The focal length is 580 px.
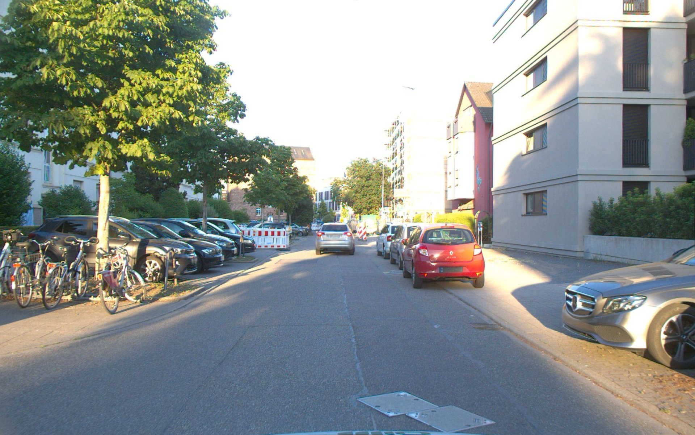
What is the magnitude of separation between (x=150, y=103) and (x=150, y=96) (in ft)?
0.43

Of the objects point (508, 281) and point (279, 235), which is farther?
point (279, 235)

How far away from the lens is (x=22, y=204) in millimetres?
22194

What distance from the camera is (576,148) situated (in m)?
23.1

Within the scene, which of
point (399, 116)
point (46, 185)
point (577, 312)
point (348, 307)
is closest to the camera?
point (577, 312)

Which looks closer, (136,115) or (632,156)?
(136,115)

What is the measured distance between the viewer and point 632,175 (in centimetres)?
2307

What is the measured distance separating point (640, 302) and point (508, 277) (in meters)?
10.2

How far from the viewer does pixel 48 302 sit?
1025 cm

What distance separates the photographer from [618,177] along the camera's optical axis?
23049mm

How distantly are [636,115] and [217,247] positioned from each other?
17.1 m

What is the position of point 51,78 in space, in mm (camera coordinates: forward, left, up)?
(10394, 5364, 2289)

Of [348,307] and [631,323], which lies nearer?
[631,323]

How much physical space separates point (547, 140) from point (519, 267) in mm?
8762

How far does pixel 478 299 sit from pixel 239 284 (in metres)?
6.19

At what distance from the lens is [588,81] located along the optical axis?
23.1m

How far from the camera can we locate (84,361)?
22.3ft

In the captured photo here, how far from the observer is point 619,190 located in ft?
75.7

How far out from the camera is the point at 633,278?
22.4 ft

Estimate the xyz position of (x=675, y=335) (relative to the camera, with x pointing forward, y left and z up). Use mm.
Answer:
(6275, -3463, -1241)

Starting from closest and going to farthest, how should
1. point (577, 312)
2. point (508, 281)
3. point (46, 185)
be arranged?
point (577, 312)
point (508, 281)
point (46, 185)

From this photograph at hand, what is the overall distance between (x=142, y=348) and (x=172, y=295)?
451 cm

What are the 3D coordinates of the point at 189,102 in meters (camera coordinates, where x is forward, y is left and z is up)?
(12.56, 3.51, 2.29)
